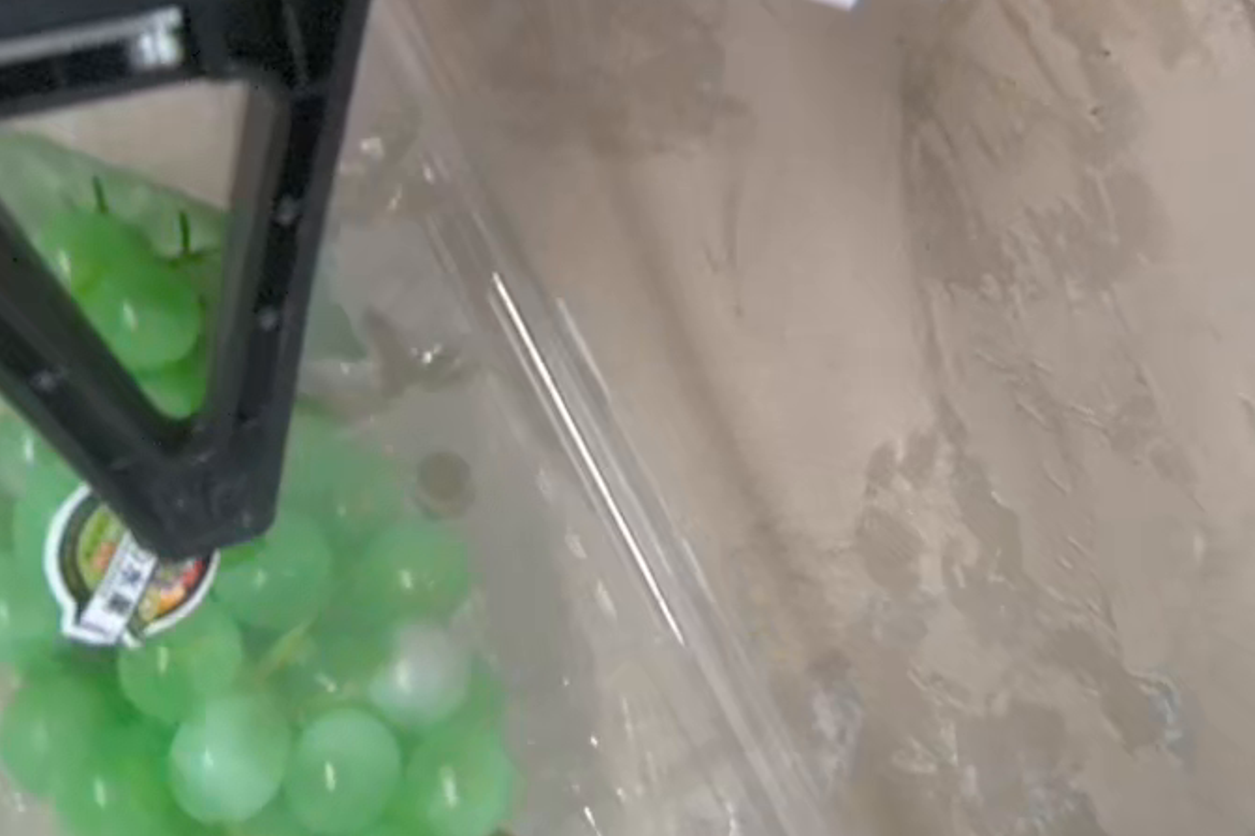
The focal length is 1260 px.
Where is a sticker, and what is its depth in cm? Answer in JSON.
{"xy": [124, 597], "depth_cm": 20.7}
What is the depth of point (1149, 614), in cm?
34.9
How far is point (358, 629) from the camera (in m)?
0.217
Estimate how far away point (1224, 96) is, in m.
0.443
